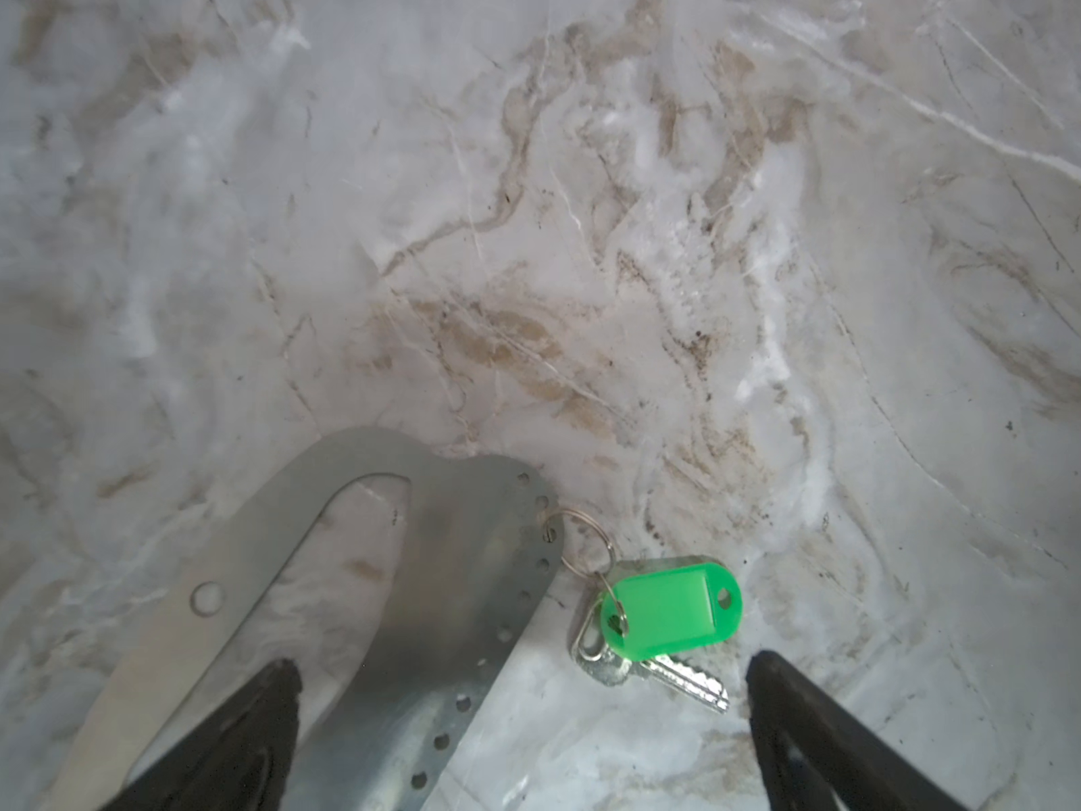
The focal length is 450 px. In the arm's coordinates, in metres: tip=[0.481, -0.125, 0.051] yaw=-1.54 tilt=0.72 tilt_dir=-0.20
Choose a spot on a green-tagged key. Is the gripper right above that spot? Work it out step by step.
Green-tagged key: pixel (683, 606)
Going straight down, the gripper lands at: (487, 650)
Gap right in the picture: about 0.059 m
Gap up in the picture: about 0.010 m
Picture right, in the arm's axes = (cos(yaw), sin(yaw)) = (cos(-1.54), sin(-1.54)) = (0.031, -1.000)
Picture up, in the arm's axes = (-sin(yaw), cos(yaw)) = (1.000, 0.031)
Move = gap right * picture right + gap up * picture up = 0.059 * (0.031, -1.000) + 0.010 * (1.000, 0.031) = (0.012, -0.059) m
New position = tip + move = (0.481, -0.125) + (0.012, -0.059) = (0.493, -0.184) m
Distance to move = sqrt(0.012^2 + (-0.059)^2) = 0.060 m
Lined up (within 0.02 m)? 0.060 >= 0.02, so no
